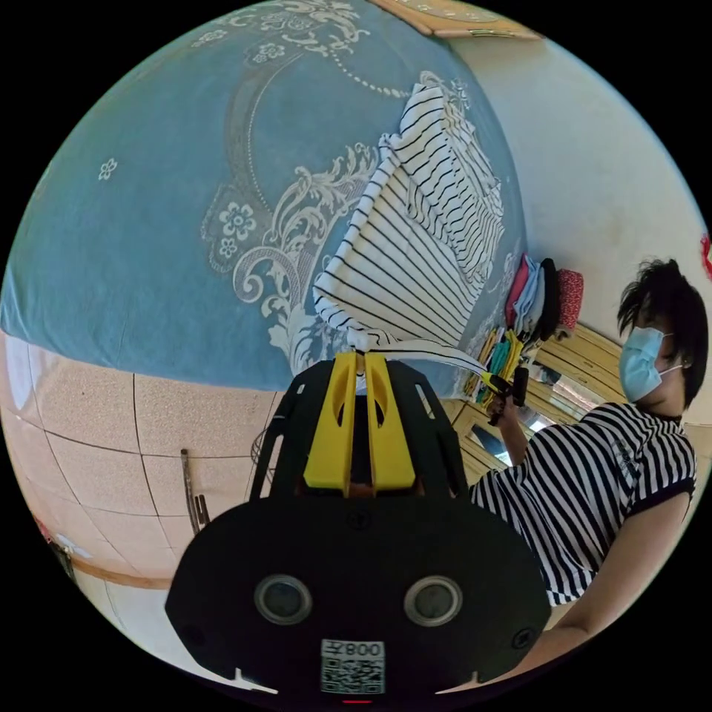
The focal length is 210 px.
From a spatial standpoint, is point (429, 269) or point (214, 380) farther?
point (429, 269)

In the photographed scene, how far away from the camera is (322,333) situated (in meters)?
0.302

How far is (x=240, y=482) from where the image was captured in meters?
1.017

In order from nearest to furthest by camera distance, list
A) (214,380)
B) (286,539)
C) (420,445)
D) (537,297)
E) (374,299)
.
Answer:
(286,539) → (420,445) → (214,380) → (374,299) → (537,297)

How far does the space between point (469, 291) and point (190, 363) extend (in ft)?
2.229

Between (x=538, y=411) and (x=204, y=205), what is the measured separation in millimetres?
2337

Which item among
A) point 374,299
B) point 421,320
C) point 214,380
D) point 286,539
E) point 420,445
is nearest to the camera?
point 286,539

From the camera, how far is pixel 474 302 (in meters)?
0.607

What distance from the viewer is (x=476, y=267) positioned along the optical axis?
0.527m

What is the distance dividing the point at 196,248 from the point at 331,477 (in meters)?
0.234

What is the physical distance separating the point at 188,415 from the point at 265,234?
2.933 ft

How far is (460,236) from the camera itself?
1.325ft

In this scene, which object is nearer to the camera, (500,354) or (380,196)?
(380,196)

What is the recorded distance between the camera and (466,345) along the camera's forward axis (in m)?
0.743

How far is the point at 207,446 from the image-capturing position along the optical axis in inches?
31.69

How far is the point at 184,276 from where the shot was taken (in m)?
0.155

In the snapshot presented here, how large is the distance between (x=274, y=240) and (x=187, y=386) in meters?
0.792

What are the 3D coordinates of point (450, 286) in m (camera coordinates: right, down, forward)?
(0.233, -0.190, 0.481)

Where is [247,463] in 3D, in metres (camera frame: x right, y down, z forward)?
(-0.636, 0.583, 1.001)

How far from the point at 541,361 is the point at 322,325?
207.9 centimetres

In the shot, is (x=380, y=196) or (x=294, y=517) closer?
(x=294, y=517)

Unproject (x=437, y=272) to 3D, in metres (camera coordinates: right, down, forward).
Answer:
(0.175, -0.199, 0.423)

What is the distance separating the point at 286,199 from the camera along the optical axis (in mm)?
187
